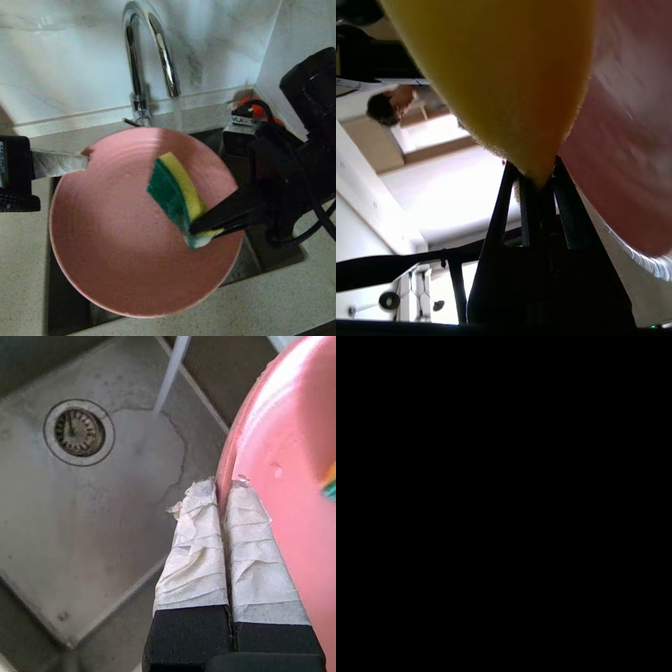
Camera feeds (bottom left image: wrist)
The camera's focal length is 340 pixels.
From the lens, the sink at (56, 524) is about 57 centimetres away.
As the crow flies, the spot at pixel (205, 382) to the spot at pixel (79, 534) is 35 centimetres.
The distance between the lens and the spot at pixel (28, 619) is 50 centimetres.
The straight-line distance between the spot at pixel (114, 442) and the drain strainer at (78, 432) is 6 centimetres.
The drain strainer at (78, 432) appears at a camera distance of 60 centimetres.
